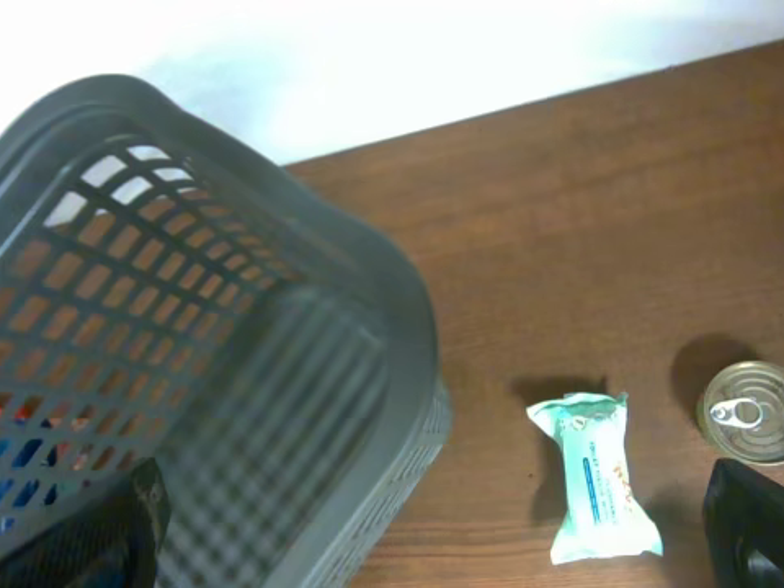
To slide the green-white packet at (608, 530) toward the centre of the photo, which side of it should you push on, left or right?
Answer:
right
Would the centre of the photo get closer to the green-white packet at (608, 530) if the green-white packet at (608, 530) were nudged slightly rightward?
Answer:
no
